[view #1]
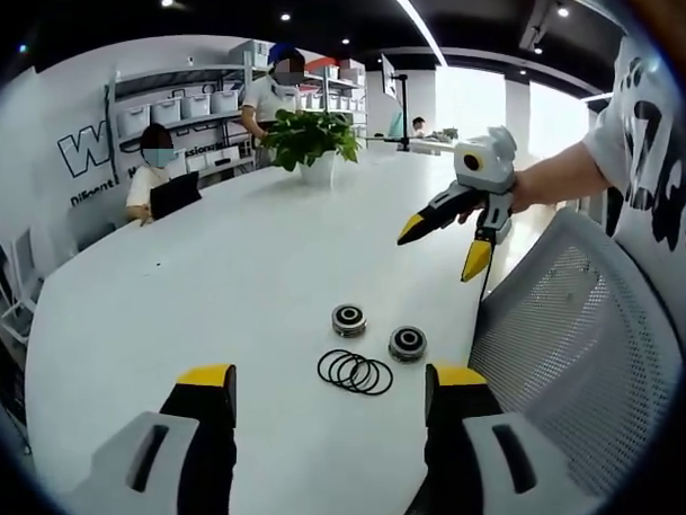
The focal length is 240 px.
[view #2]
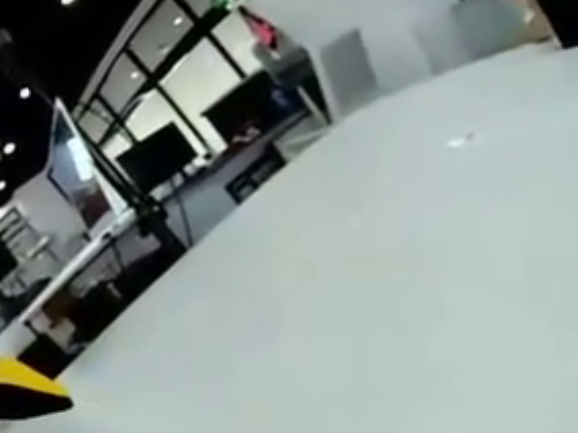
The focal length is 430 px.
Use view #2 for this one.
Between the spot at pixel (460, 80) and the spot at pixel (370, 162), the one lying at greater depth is the spot at pixel (460, 80).
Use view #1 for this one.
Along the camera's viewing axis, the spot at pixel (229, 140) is 2.406 metres out.
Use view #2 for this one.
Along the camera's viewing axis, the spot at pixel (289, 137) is 2.186 metres out.
